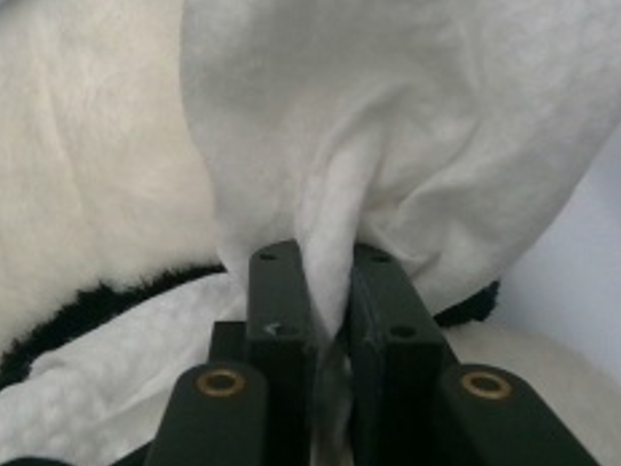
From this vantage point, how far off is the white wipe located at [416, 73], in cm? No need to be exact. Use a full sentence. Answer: The white wipe located at [416, 73] sits 10 centimetres from the camera.
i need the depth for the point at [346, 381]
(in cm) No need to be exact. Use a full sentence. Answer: The distance between the lens and the point at [346, 381] is 9 centimetres.
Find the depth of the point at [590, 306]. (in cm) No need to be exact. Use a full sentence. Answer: The distance between the camera and the point at [590, 306] comes out to 22 centimetres.
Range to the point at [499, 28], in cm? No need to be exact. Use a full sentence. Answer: The distance from the camera to the point at [499, 28] is 9 centimetres.
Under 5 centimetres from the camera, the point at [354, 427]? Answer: No.
